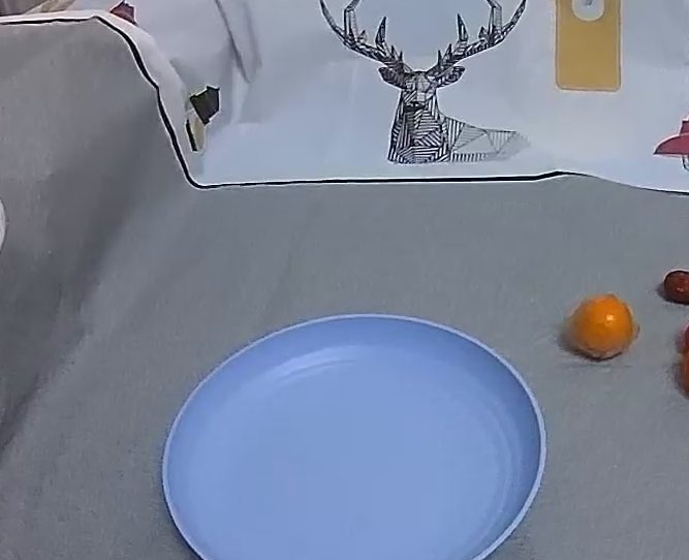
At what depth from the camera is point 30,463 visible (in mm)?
431

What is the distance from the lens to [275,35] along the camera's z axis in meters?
0.71

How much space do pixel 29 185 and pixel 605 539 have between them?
1.325 feet

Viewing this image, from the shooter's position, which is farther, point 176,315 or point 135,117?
point 135,117

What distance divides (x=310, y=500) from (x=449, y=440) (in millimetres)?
80

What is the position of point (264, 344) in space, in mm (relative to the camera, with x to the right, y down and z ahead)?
(-47, 37, 456)

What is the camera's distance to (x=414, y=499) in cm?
37.2

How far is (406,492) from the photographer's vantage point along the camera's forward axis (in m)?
0.38

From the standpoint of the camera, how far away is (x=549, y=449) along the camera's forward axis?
0.39m

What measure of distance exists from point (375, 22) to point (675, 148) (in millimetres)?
299

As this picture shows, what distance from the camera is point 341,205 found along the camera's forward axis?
0.62m

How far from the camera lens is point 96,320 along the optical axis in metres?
0.53

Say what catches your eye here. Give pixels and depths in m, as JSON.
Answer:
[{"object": "empty blue plate", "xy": [350, 463], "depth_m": 0.395}]

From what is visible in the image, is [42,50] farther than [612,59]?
No

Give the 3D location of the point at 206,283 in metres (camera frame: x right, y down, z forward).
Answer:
(-0.102, 0.001, 0.563)

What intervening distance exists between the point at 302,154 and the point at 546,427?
14.91 inches

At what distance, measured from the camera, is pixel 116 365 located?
50.1 centimetres
